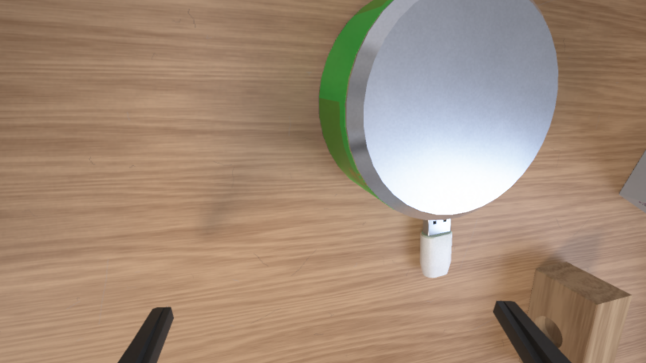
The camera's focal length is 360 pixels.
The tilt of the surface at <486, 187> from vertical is 90°.
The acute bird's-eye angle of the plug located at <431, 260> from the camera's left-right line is 86°.
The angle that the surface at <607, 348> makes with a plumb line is 90°.
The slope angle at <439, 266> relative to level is 4°.
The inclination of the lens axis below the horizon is 64°.
